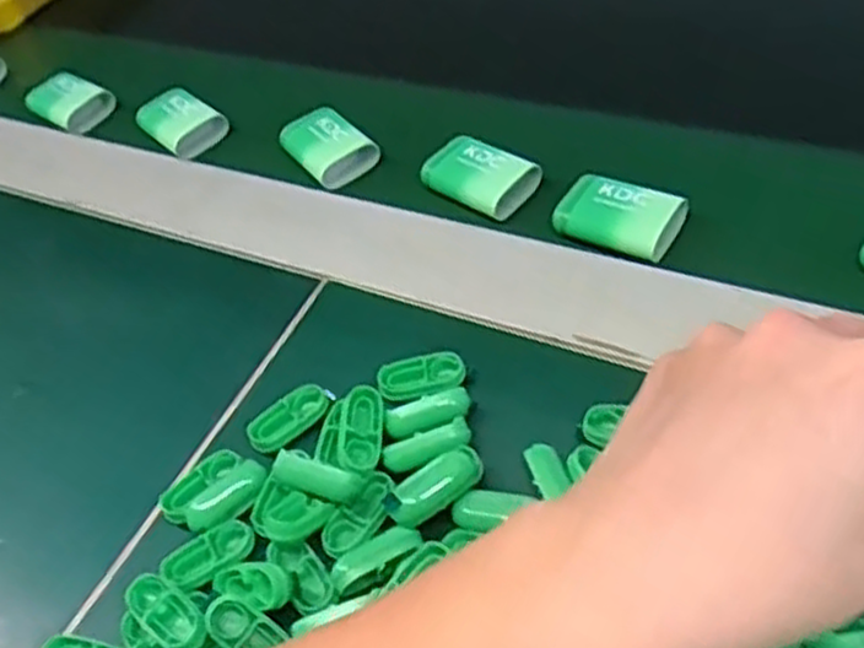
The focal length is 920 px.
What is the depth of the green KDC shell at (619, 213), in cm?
40.4
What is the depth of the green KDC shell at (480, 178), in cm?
44.1
